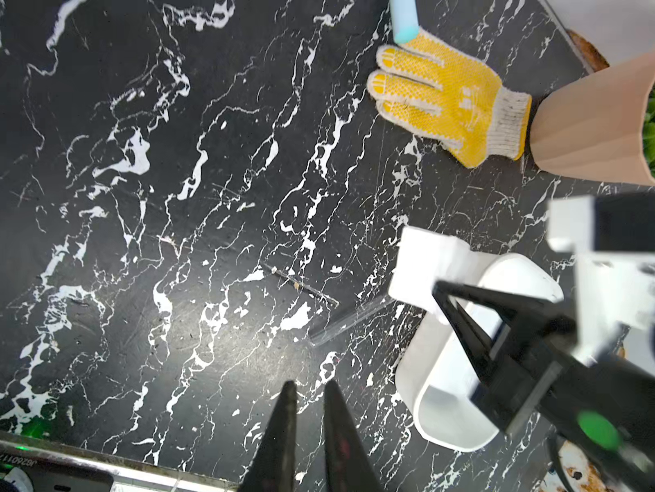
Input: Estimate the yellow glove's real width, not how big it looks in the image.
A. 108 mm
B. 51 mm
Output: A.
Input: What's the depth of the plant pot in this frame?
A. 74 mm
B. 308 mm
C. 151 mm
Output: B.
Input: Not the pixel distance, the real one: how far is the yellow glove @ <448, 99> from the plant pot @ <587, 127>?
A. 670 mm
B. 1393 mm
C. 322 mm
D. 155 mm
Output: D.
